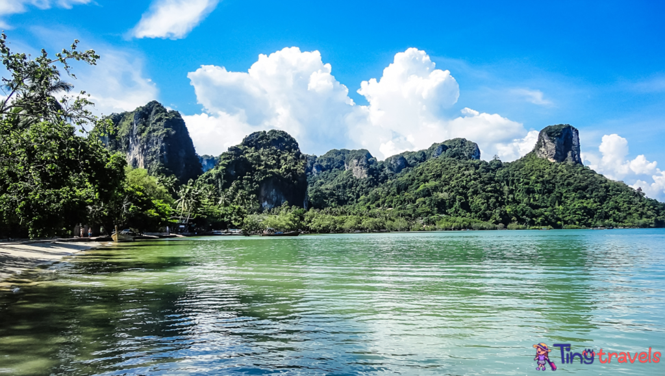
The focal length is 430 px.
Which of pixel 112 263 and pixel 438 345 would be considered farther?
pixel 112 263

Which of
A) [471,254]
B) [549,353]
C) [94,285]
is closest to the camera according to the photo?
[549,353]

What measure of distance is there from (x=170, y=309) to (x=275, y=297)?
2873 millimetres

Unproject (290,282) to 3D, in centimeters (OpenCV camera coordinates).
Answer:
(-150, 339, 1523)

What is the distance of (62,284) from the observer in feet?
46.3

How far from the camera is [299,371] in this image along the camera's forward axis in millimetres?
5855

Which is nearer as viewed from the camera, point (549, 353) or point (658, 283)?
point (549, 353)

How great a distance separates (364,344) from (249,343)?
195 centimetres

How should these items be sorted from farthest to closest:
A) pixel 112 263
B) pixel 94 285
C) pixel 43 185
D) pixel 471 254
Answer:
1. pixel 471 254
2. pixel 112 263
3. pixel 43 185
4. pixel 94 285

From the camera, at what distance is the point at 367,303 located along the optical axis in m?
11.1

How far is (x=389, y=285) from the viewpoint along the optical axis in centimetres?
1469

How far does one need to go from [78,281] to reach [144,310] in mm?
6907

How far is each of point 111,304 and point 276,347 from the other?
5.91 m

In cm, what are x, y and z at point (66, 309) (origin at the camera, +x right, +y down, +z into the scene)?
(-618, 282, 991)

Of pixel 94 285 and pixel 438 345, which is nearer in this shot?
pixel 438 345

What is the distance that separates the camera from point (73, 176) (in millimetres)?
22391

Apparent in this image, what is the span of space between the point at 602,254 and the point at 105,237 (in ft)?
175

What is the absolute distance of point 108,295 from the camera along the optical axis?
12062 millimetres

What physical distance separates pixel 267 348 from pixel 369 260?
19.3 meters

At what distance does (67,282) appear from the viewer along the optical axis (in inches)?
576

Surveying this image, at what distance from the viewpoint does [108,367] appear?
230 inches

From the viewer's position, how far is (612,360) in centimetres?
664

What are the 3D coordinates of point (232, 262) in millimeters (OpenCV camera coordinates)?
(-5727, 4263, 24312)
